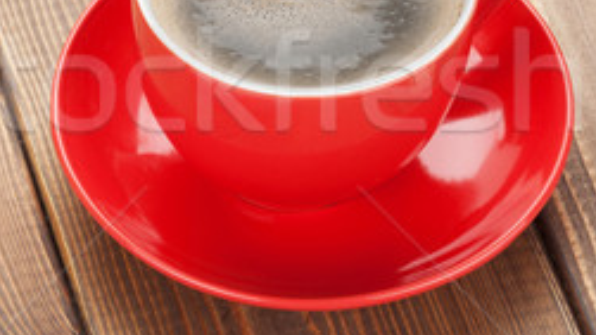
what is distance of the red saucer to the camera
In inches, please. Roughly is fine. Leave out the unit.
26

